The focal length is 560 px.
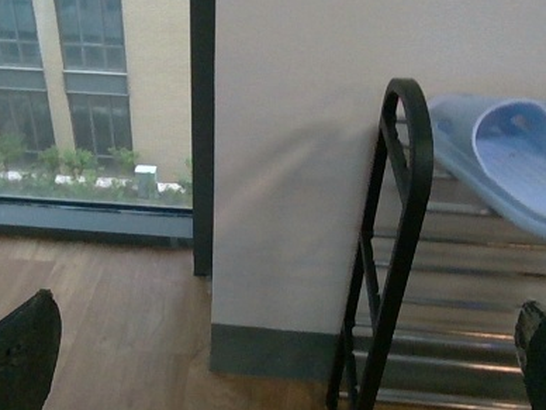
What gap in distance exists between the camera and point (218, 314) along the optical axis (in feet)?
2.41

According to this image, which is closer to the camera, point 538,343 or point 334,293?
point 538,343

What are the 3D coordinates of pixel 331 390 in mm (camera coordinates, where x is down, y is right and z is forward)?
(254, 79, 780)

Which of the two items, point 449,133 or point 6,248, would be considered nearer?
point 449,133

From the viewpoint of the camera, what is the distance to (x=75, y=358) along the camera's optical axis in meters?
0.94

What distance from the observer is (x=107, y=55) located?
982mm

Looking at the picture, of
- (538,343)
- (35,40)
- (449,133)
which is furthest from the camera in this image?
(35,40)

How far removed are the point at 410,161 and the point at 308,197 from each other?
0.856 feet

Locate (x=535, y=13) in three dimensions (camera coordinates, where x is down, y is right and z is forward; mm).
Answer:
(-178, 243, 532)

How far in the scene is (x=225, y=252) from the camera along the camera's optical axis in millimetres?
707

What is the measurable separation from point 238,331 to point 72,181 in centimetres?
57.6

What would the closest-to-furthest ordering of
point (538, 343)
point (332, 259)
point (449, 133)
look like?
point (538, 343), point (449, 133), point (332, 259)

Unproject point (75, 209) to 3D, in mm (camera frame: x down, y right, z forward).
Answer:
(9, -436, 1210)

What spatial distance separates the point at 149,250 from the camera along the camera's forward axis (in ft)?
3.89

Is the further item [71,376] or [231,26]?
[71,376]

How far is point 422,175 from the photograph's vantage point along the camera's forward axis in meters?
0.40

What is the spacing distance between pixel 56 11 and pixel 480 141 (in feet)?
2.49

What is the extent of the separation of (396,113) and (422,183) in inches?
5.22

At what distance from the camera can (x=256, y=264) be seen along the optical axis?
71.5 centimetres

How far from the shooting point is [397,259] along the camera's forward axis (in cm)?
44.1

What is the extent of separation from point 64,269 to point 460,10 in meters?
0.90

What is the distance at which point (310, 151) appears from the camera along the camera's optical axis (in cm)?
62.8

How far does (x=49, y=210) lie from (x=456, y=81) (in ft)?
3.06
